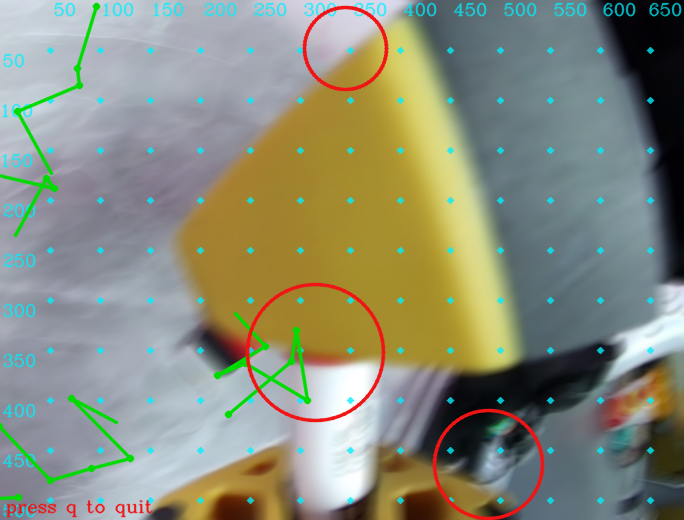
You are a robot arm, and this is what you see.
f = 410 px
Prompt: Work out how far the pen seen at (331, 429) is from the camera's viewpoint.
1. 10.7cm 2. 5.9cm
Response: 2

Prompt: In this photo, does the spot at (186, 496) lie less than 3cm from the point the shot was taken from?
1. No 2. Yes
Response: 1

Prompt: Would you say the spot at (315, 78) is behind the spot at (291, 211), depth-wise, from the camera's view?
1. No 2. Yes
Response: 2

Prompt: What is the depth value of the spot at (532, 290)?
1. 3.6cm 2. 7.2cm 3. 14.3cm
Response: 1

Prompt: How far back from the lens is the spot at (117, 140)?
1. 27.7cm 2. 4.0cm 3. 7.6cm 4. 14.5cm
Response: 1

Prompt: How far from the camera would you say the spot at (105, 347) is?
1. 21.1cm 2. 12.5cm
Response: 1

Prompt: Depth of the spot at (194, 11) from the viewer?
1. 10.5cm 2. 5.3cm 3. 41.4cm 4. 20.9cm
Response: 3

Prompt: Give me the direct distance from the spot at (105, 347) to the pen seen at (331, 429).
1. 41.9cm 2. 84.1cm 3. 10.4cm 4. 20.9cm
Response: 4

